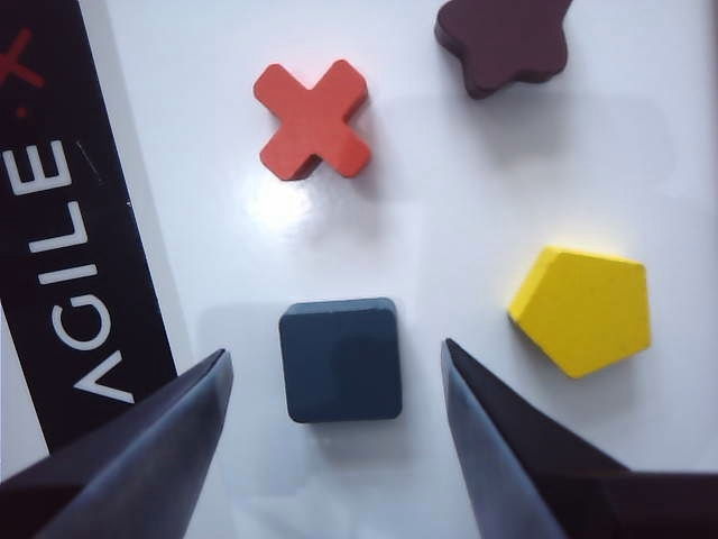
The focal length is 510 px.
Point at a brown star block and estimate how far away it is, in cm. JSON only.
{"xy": [502, 43], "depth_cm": 12.6}
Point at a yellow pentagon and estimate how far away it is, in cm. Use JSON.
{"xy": [582, 310], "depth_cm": 13.4}
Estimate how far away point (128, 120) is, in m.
0.186
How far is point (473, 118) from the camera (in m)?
0.140
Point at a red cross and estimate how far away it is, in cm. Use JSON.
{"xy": [312, 119], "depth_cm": 13.2}
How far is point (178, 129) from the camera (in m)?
0.147
